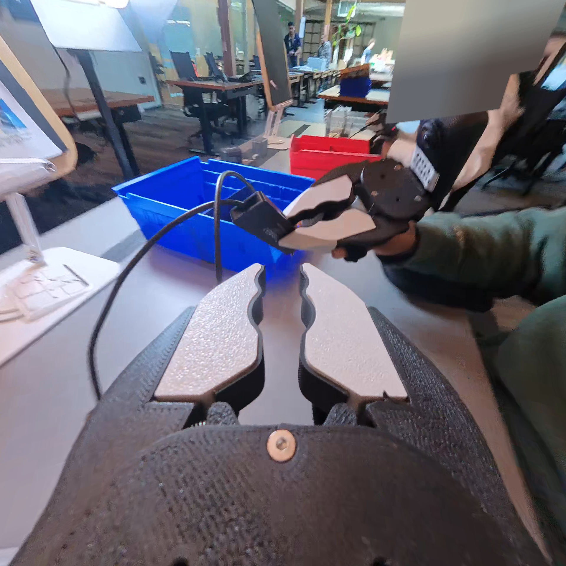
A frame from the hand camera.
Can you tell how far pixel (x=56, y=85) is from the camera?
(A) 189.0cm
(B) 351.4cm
B
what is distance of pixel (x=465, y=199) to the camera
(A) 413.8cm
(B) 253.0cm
B
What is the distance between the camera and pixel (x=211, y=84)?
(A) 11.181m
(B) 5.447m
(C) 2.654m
C
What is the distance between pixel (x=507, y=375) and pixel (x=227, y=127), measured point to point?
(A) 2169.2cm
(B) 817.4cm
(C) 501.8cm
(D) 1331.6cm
C
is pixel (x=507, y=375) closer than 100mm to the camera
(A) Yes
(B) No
B
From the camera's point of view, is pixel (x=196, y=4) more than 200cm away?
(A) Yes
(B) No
A
